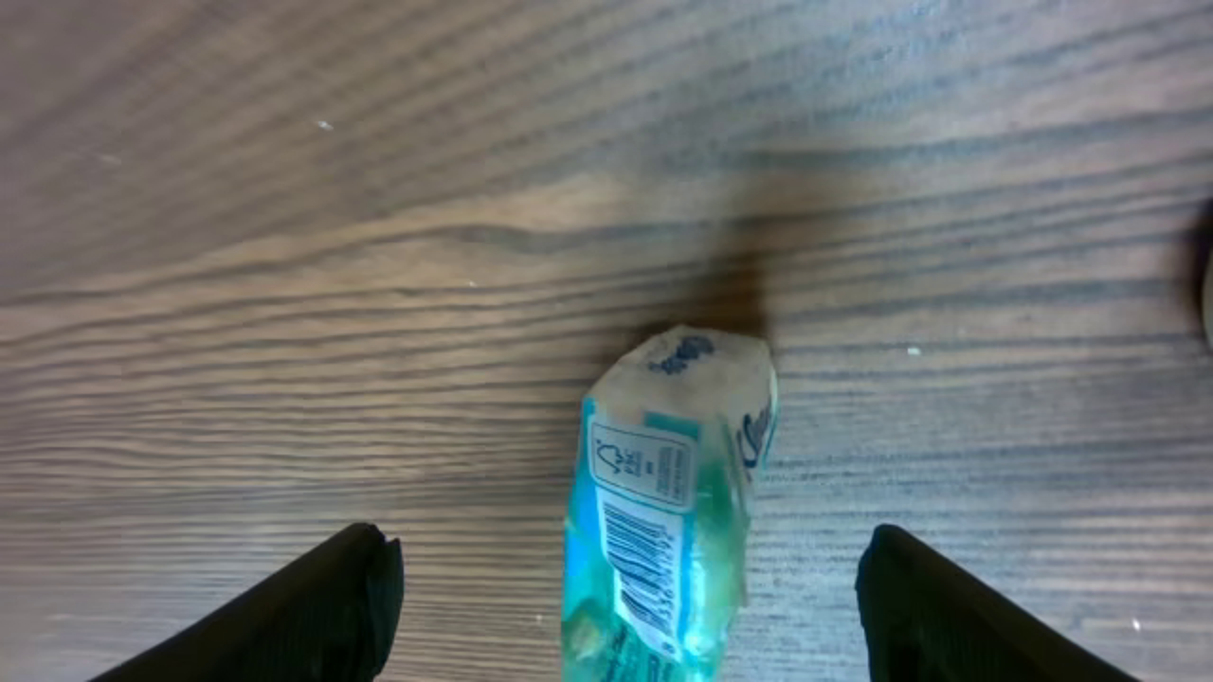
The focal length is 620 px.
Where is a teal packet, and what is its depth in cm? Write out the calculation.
Position in the image: (679, 408)
Edge pixels: (571, 496), (749, 521)
Size in pixels = √((749 − 571)² + (521 − 496)²) = 180 px
Physical size ≈ 3.2 cm
Distance = focal length × physical size ÷ size in pixels = 620 × 3.2 ÷ 180 = 11.0 cm
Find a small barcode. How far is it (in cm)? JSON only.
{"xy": [637, 540], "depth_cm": 10.7}
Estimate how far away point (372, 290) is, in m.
0.164
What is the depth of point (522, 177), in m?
0.145
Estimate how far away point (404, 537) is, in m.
0.183
